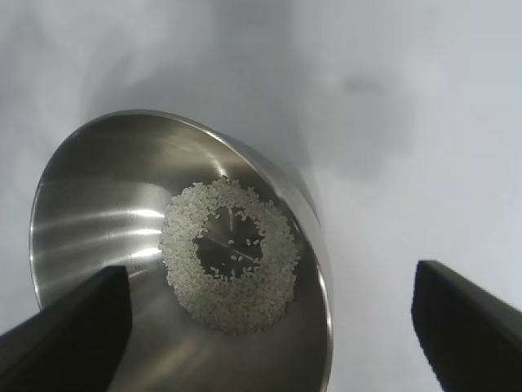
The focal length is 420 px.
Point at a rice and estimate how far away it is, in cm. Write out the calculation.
Location: (234, 304)
Edges: (213, 181), (247, 331)
Apparent size = sqrt((247 - 213)**2 + (331 - 181)**2) = 154 px
Real size ~ 10.5 cm
Distance = focal length * real size / apparent size = 420 * 10.5 / 154 = 28.6 cm
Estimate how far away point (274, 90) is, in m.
0.274
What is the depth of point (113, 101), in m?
0.325
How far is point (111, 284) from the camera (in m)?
0.108
